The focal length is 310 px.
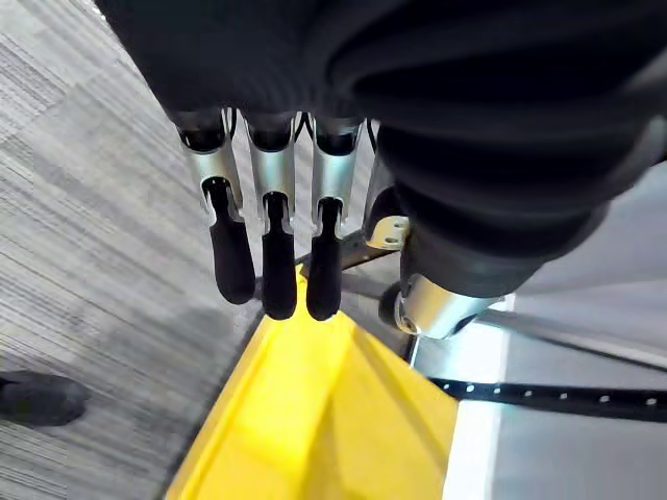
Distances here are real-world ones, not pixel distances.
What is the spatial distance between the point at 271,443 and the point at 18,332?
39.1cm

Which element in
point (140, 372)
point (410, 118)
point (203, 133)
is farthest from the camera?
point (140, 372)

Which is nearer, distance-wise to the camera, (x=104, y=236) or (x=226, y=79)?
(x=226, y=79)

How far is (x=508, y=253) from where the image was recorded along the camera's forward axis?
98 mm

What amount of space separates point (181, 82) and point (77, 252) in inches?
22.51

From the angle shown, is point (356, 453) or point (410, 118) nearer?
point (410, 118)

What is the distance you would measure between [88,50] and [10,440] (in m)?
0.650

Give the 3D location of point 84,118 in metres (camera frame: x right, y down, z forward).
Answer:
(-0.448, -0.247, 0.547)

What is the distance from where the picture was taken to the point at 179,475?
1.129 feet

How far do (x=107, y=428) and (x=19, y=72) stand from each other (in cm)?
58.9

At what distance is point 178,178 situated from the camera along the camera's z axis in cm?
61.9

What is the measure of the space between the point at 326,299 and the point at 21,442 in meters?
0.557

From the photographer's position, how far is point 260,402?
1.320ft

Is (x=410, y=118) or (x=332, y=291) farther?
(x=332, y=291)

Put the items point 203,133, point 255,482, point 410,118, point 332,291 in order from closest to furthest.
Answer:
point 410,118, point 203,133, point 332,291, point 255,482

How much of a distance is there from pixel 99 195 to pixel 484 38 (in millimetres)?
654

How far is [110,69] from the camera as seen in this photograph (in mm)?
593

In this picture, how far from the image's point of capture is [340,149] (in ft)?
0.430

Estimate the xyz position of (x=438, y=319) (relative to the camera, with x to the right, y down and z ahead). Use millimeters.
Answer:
(52, 32, 171)

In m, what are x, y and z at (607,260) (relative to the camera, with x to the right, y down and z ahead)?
(0.764, 0.003, 0.903)

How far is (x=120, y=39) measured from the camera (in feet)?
0.223

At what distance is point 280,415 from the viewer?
414 millimetres

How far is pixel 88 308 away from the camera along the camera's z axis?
0.492 meters
